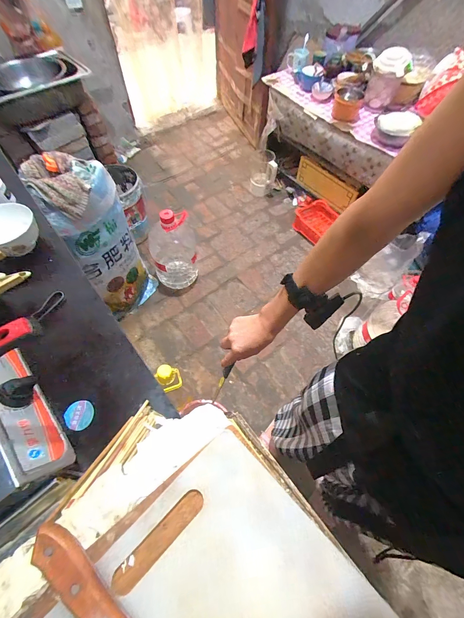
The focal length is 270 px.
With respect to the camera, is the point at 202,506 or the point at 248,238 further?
the point at 248,238

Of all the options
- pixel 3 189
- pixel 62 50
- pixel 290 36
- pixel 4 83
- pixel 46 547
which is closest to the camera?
pixel 46 547

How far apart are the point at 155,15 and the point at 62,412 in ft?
8.406

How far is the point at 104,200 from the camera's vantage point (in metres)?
0.978

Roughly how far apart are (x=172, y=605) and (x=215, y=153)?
2.632 metres

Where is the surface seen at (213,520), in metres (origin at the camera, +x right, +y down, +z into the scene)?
(-0.020, 0.235, 0.302)

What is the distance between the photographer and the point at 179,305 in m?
1.434

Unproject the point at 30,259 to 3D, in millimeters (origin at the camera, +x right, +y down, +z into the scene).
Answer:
(-484, -119, 653)

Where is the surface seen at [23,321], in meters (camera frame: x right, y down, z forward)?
(-0.249, 0.015, 0.324)

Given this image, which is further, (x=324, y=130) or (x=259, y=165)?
(x=259, y=165)

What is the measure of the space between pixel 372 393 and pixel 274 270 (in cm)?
120.4

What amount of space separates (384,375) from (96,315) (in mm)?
558

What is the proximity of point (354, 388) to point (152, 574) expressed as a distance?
0.997 feet

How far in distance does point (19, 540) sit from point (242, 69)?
2418 mm

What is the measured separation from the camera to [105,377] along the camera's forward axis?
0.534 metres

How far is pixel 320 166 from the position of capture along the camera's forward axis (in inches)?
59.26

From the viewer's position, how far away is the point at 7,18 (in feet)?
4.271

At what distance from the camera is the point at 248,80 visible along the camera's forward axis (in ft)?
6.347

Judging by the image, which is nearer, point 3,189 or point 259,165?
point 3,189

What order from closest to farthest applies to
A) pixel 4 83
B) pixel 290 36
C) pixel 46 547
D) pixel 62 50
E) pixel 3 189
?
pixel 46 547
pixel 3 189
pixel 4 83
pixel 62 50
pixel 290 36

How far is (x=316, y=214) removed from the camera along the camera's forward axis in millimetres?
1708

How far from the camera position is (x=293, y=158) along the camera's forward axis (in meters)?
1.801

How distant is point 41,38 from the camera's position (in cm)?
144.8
